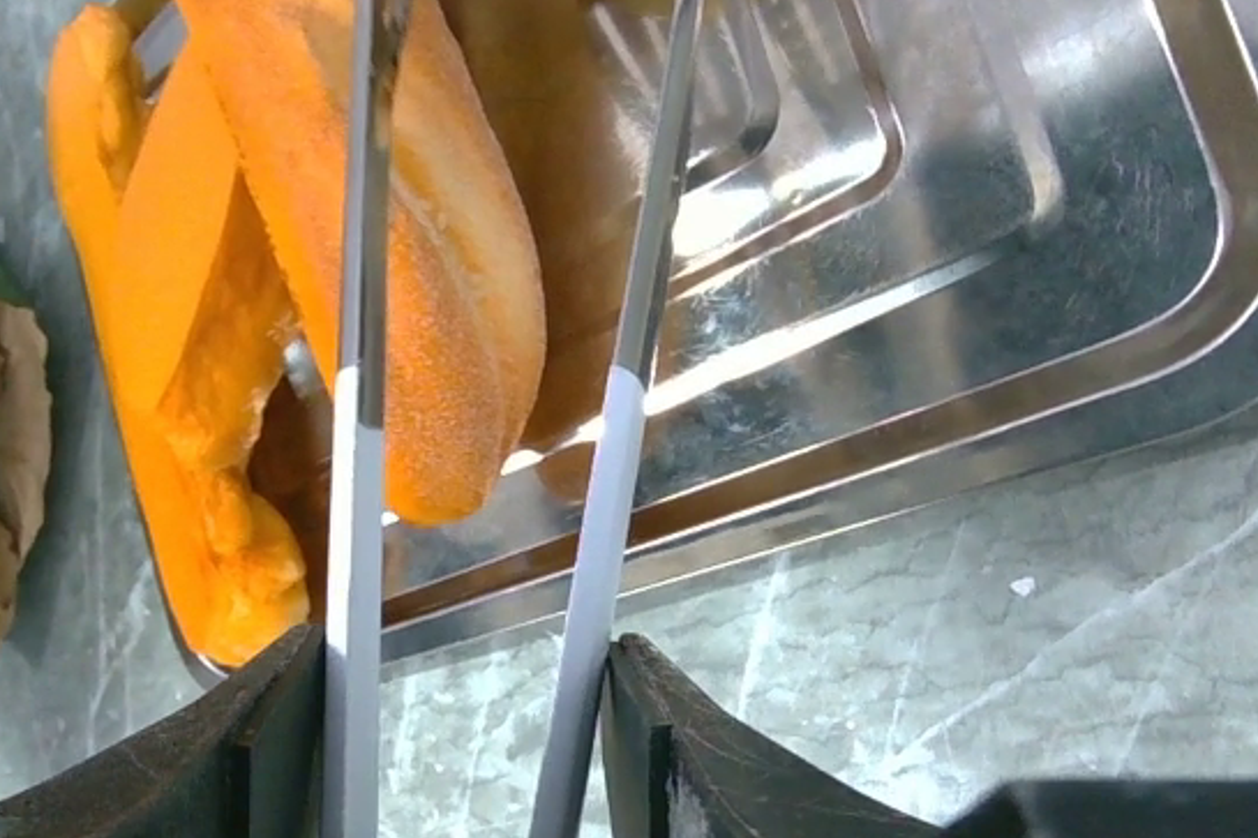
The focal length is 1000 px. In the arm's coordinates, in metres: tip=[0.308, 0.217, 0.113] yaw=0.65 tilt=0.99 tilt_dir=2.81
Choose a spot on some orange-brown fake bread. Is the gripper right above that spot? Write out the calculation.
Orange-brown fake bread: at (271, 26)
Going straight down, the gripper lands at: (470, 654)
Offset right in the image ≈ -0.083 m
Offset up in the image ≈ 0.119 m
Image right, in the arm's axes = (cos(yaw), sin(yaw)) = (cos(0.65), sin(0.65)) = (0.796, 0.605)
Image up, in the arm's axes = (-sin(yaw), cos(yaw)) = (-0.605, 0.796)
Move = offset right × image right + offset up × image up = -0.083 × (0.796, 0.605) + 0.119 × (-0.605, 0.796) = (-0.138, 0.045) m
Target = tip + move = (0.308, 0.217) + (-0.138, 0.045) = (0.170, 0.262) m
Distance to move = √((-0.138)² + 0.045²) = 0.145 m
Lined up (within 0.02 m)? 0.145 ≥ 0.02, so no
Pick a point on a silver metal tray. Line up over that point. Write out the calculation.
Silver metal tray: at (1032, 227)
Going straight down, the gripper lands at: (470, 654)
Offset right in the image ≈ 0.050 m
Offset up in the image ≈ 0.071 m
Image right, in the arm's axes = (cos(yaw), sin(yaw)) = (cos(0.65), sin(0.65)) = (0.796, 0.605)
Image up, in the arm's axes = (-sin(yaw), cos(yaw)) = (-0.605, 0.796)
Move = offset right × image right + offset up × image up = 0.050 × (0.796, 0.605) + 0.071 × (-0.605, 0.796) = (-0.003, 0.087) m
Target = tip + move = (0.308, 0.217) + (-0.003, 0.087) = (0.305, 0.304) m
Distance to move = √((-0.003)² + 0.087²) = 0.087 m
Lined up before the move (within 0.02 m)? 0.087 ≥ 0.02, so no
